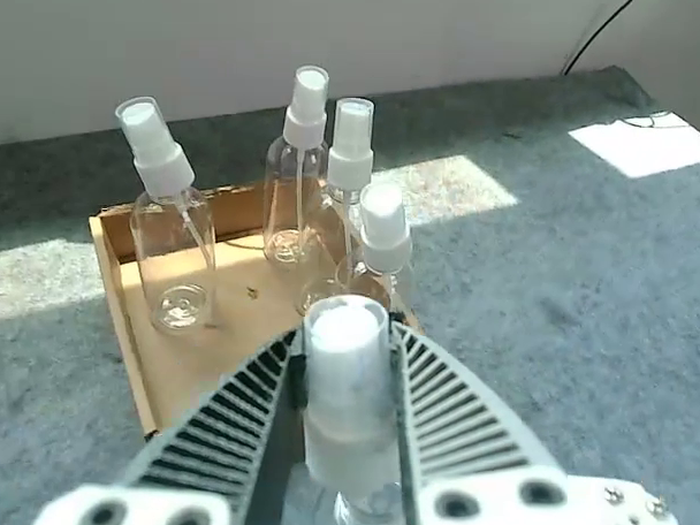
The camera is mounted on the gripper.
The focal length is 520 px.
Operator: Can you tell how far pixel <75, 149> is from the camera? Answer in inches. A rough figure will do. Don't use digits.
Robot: sixteen inches
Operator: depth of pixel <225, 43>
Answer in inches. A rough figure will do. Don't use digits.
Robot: sixteen inches
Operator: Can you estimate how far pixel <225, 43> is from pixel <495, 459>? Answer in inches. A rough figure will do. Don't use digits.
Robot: sixteen inches
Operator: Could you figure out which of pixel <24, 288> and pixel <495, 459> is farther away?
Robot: pixel <24, 288>
